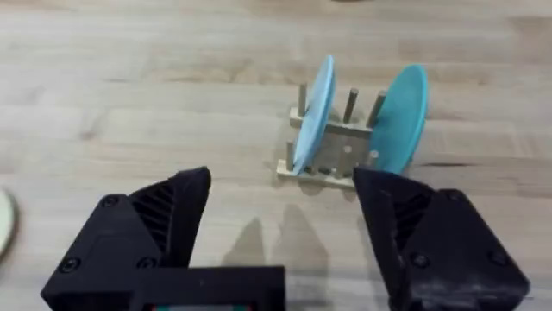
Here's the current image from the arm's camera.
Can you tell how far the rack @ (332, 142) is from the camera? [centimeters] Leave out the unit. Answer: 35.6
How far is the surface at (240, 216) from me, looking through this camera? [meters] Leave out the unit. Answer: 0.320
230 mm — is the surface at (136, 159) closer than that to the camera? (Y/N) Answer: N
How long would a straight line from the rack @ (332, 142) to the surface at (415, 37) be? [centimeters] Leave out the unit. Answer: 20.7
